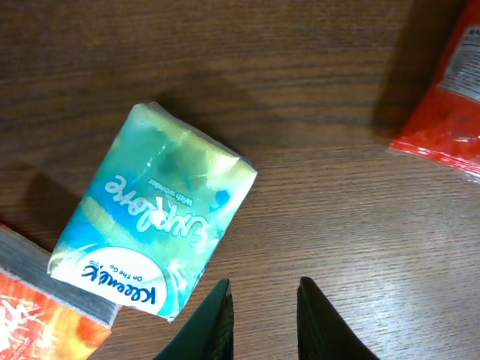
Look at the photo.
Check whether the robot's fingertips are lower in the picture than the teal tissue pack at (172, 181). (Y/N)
Y.

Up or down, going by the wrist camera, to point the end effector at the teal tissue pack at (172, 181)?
Up.

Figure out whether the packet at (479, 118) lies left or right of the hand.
Right.

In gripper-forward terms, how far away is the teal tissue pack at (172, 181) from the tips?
~38 mm.

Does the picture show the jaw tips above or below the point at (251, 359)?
Above.

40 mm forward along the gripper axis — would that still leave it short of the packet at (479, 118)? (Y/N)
Y.

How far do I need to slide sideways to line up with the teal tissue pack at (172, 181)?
35 mm to the left.

